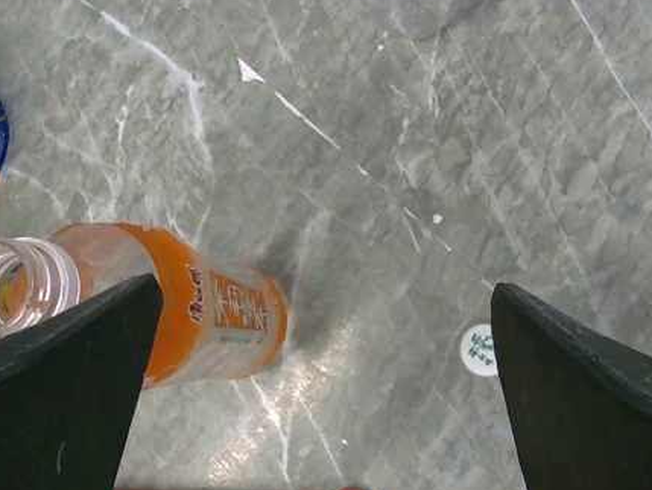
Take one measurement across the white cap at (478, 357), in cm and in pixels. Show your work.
Actual span: about 2.7 cm
Edges: (474, 327), (481, 375)
Apparent span = sqrt((481 - 474)^2 + (375 - 327)^2) = 49 px
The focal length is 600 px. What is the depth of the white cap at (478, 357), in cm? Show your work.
Distance = focal length * actual span / apparent span = 600 * 2.7 / 49 = 33.1 cm
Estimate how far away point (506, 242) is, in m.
0.357
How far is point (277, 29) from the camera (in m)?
0.408
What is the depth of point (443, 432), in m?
0.340
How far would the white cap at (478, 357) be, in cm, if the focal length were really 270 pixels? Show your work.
Distance = focal length * actual span / apparent span = 270 * 2.7 / 49 = 14.9 cm
